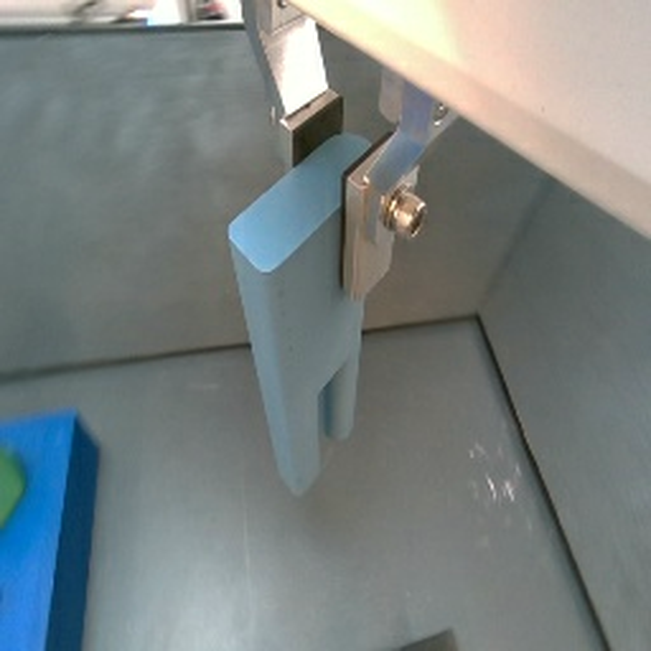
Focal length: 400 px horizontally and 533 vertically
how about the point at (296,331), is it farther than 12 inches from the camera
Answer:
no
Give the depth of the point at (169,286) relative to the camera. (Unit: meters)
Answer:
about 0.358 meters
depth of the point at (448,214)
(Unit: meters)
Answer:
about 0.388 meters
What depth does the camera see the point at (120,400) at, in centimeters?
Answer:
about 35.2 centimeters
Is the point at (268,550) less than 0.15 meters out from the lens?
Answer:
no
